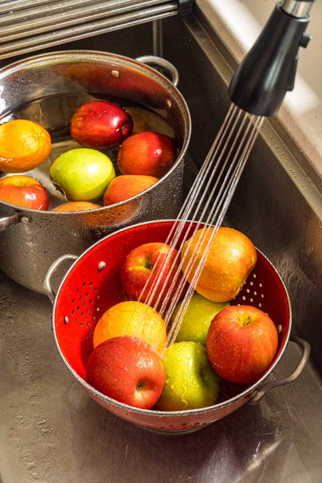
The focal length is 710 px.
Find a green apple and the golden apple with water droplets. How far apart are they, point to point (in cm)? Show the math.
Green apple: at (187, 379), depth ≈ 73.8 cm
Golden apple with water droplets: at (219, 262), depth ≈ 75.7 cm
Difference across the image ≈ 12.6 cm
Depth difference = 75.7 − 73.8 = 1.9 cm
Total distance = √(difference across the image² + depth difference²) = √(12.6² + 1.9²) = 12.7 cm
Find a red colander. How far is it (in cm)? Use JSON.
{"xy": [107, 292], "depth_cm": 86.2}
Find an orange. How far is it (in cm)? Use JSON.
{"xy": [131, 326], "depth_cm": 76.6}
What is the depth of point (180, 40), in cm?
104.8
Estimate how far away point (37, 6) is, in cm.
95.7
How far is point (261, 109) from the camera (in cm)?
56.3
